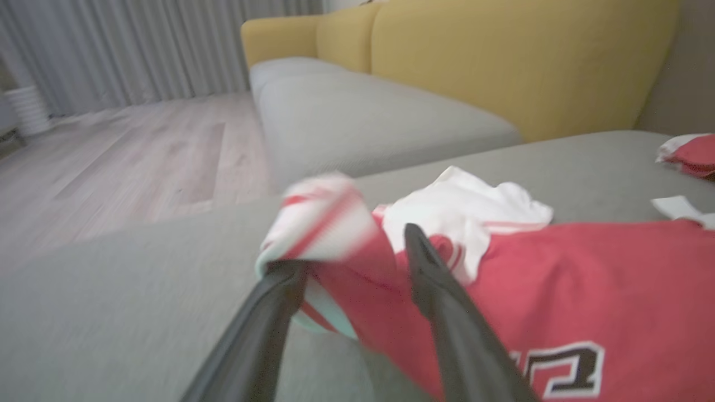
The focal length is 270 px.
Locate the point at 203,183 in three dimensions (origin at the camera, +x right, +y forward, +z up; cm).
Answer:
(-68.8, 120.6, 13.1)

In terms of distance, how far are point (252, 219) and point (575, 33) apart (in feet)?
2.317

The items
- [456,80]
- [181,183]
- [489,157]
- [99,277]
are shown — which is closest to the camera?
[99,277]

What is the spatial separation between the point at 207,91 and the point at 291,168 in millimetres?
3160

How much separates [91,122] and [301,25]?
2024 millimetres

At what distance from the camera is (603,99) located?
0.575 m

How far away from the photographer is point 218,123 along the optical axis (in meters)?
2.016

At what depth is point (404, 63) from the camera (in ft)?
3.706

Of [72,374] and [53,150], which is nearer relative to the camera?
[72,374]

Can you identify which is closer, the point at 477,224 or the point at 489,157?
the point at 477,224

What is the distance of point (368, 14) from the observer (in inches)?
54.21

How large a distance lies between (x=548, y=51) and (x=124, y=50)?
3.584 m

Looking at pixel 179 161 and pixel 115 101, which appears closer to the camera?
pixel 179 161

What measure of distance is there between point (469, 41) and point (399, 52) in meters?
0.445

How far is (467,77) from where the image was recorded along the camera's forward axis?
812 millimetres

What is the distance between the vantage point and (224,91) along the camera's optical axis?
10.046 feet

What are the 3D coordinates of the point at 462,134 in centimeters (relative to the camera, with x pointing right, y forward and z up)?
(22.3, 57.7, 16.7)

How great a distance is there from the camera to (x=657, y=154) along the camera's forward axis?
14.57 inches

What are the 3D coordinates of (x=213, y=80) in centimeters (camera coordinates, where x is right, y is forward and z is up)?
(-158.9, 296.5, 147.0)

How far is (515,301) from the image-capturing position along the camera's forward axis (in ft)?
0.496

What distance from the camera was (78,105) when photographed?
2.615 metres

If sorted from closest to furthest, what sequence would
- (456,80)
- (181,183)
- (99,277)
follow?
(99,277) < (456,80) < (181,183)

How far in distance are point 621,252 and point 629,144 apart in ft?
1.254
